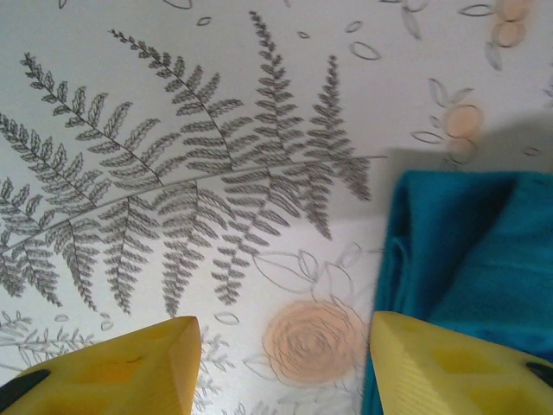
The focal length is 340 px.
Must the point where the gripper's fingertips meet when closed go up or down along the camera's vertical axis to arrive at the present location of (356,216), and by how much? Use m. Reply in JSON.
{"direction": "up", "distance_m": 0.031}

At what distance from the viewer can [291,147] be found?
0.114 metres

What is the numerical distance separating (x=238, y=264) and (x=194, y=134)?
48 millimetres

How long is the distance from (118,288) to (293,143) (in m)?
0.084

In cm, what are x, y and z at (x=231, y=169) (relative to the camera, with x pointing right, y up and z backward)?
(-1.7, 1.3, -11.5)

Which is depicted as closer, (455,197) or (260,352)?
(455,197)

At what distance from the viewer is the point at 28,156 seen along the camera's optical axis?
11.2 cm

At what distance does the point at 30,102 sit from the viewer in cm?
10.7

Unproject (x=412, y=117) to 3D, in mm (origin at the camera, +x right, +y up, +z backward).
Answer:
(45, 31, -113)

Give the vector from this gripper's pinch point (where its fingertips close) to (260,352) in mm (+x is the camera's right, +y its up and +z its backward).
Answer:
(-9, -23, -41)

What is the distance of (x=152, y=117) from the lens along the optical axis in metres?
0.110

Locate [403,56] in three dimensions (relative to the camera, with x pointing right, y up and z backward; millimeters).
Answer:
(40, 49, -108)

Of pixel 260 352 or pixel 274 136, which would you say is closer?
pixel 274 136

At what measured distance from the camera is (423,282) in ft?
0.359

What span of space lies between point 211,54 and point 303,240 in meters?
0.070

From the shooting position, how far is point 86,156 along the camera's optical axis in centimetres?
11.2

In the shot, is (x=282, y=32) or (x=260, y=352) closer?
(x=282, y=32)

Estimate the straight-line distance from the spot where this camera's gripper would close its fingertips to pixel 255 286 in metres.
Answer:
0.035

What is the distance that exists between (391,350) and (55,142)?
0.391 ft

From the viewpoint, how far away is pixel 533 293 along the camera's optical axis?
9.9 cm

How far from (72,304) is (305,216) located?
94mm

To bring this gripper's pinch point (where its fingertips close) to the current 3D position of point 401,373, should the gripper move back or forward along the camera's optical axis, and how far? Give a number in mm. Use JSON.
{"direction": "back", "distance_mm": 22}

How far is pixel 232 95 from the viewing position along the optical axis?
0.358 ft

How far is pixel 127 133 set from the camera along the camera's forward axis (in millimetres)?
111

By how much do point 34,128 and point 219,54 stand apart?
0.215 feet
